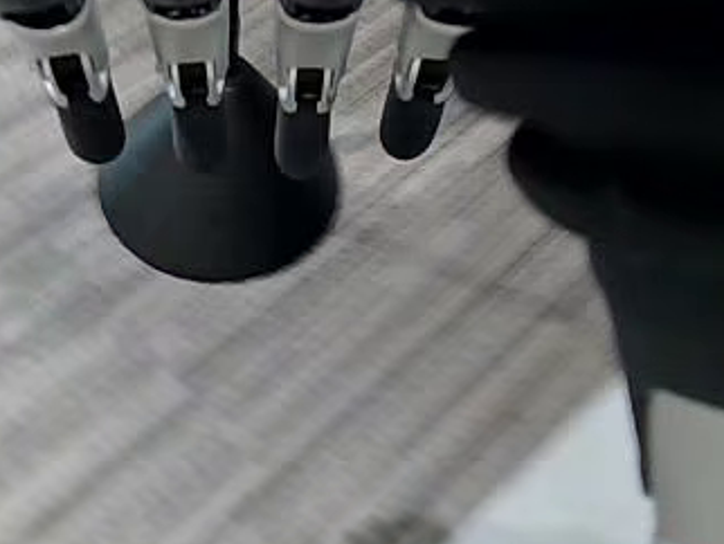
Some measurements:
* **closer one (point 560,189, point 394,243):** point 560,189
* **distance from camera to point 716,533:** 9cm
* **spatial distance point 394,243 to point 560,189:** 67cm
* **point 450,192 camera range:** 78cm
* **spatial distance point 558,66 to point 97,309:** 65cm
* **distant one of point 97,309, point 558,66:** point 97,309
